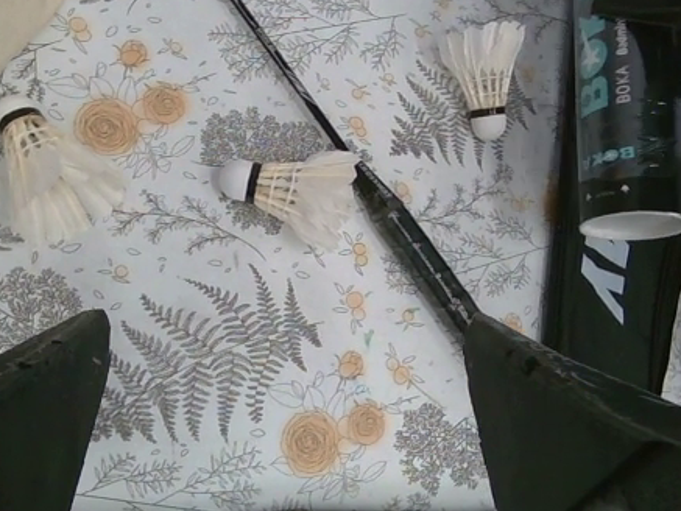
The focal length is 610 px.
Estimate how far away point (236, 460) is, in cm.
36.6
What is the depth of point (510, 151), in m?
0.50
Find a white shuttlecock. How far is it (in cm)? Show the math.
Pixel: (480, 55)
Opposite edges: (482, 27), (482, 139)
Size in pixels = 139 - 27 = 112 px
Physical size ~ 8.4 cm
Depth = focal length * physical size / size in pixels = 610 * 8.4 / 112 = 45.8 cm
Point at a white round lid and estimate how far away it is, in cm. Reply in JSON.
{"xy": [636, 225], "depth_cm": 40.6}
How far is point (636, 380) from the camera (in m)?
0.47
